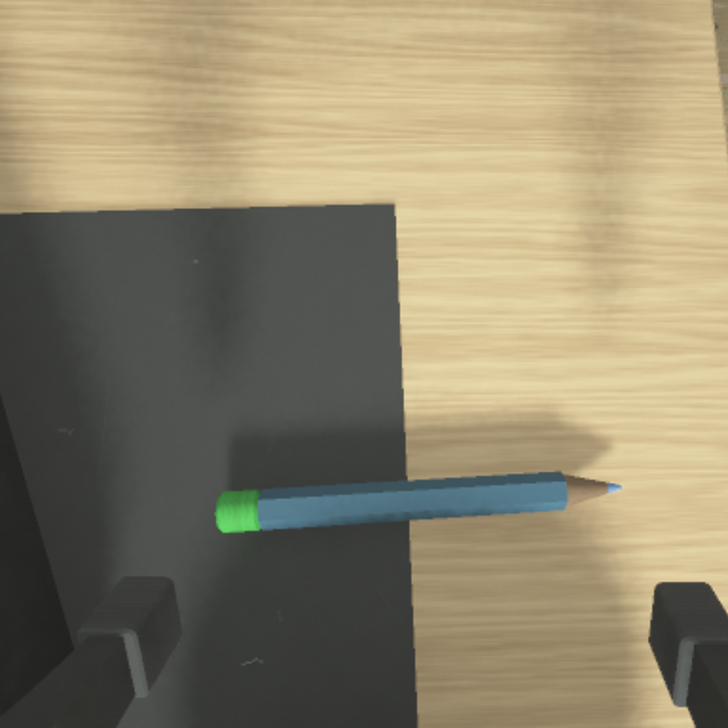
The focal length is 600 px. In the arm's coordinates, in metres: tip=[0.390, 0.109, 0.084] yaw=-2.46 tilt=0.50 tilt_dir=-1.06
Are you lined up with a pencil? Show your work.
Pencil: pixel (402, 501)
Spot straight below the gripper: (410, 576)
Gap right in the image ≈ -0.003 m
Gap up in the image ≈ 0.020 m
Image right, in the arm's axes = (cos(yaw), sin(yaw)) = (cos(-2.46), sin(-2.46)) = (-0.777, -0.630)
Image up, in the arm's axes = (-sin(yaw), cos(yaw)) = (0.630, -0.777)
Move = gap right × image right + gap up × image up = -0.003 × (-0.777, -0.630) + 0.020 × (0.630, -0.777) = (0.015, -0.014) m
Target = tip + move = (0.390, 0.109) + (0.015, -0.014) = (0.405, 0.095) m
Distance to move = √(0.015² + (-0.014)²) = 0.021 m
Lined up (within 0.02 m)? 0.021 ≥ 0.02, so no
